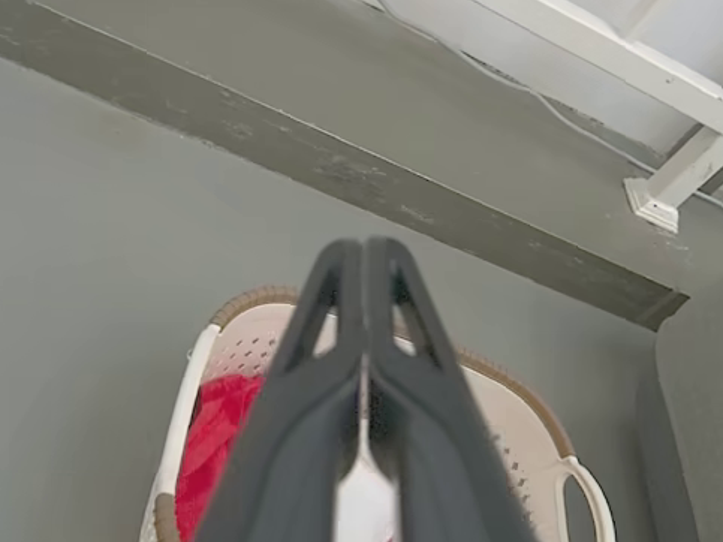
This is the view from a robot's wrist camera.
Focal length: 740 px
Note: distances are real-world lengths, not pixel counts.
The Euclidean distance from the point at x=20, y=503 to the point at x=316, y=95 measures 19.7 in.
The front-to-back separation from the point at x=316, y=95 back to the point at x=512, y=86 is 9.5 in.
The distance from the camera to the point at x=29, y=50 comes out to 27.2 in.
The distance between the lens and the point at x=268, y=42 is 31.7 in.
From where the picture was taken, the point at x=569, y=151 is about 38.9 in away.
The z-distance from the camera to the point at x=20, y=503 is 18.6 in.
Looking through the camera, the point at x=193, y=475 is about 17.6 in away.
